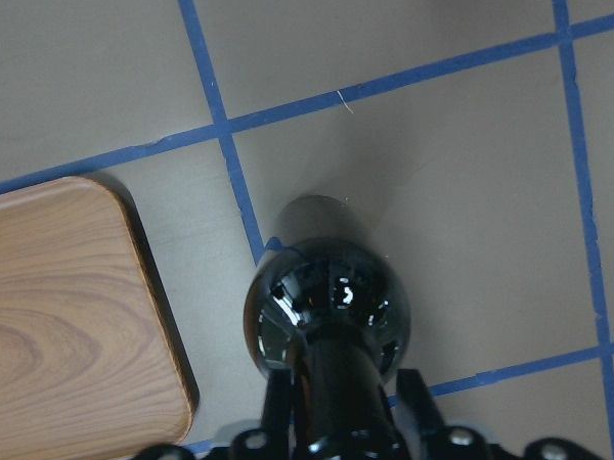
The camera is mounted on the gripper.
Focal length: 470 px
Input: Quick sanity check: the bottle seen at (326,309) more than 10 inches out from the camera?
Output: No
Input: Which is the far one, the spot at (83,330) or the spot at (432,403)?
Output: spot at (83,330)
Input: Estimate the camera's range to the spot at (336,459). In inches, please.
Output: 4.2
Input: Find the distance between the spot at (552,168) and the camera. In inches, please.
Output: 13.5
Input: Along the viewing direction, how far away is the spot at (205,261) (inches)?
Output: 14.1
